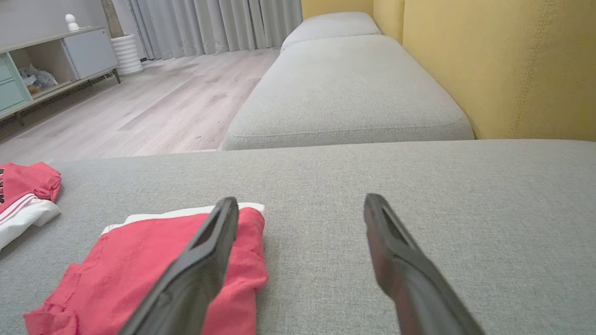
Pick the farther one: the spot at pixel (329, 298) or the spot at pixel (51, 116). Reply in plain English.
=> Of the spot at pixel (329, 298) and the spot at pixel (51, 116), the one with the larger depth is the spot at pixel (51, 116).
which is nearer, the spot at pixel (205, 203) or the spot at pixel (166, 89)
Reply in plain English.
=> Depth-wise, of the spot at pixel (205, 203) and the spot at pixel (166, 89), the nearer is the spot at pixel (205, 203).
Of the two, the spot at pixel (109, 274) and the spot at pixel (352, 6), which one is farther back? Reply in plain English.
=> As for the spot at pixel (109, 274) and the spot at pixel (352, 6), the farther away is the spot at pixel (352, 6).
